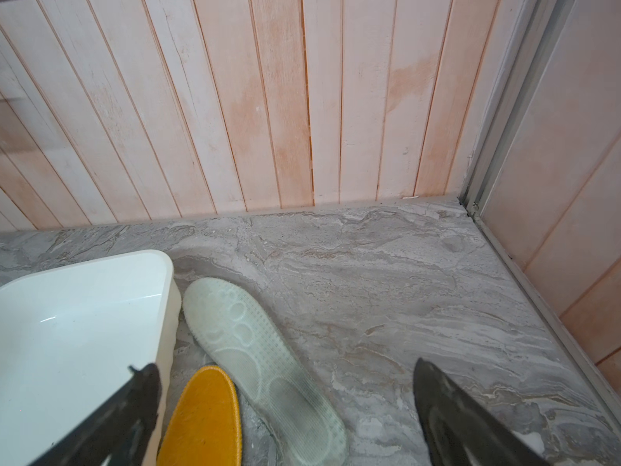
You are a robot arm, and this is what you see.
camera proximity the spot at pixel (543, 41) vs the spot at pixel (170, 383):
the spot at pixel (170, 383)
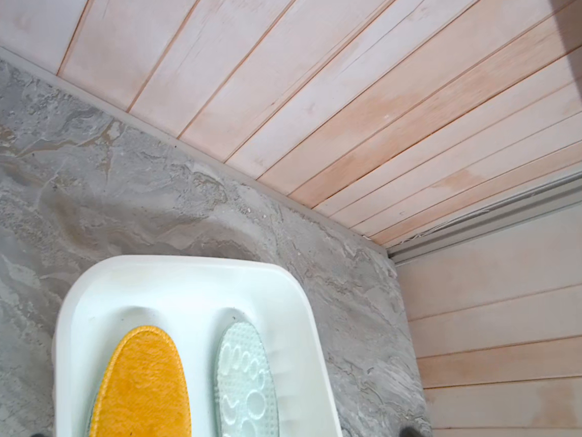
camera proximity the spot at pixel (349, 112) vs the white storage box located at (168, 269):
the white storage box located at (168, 269)
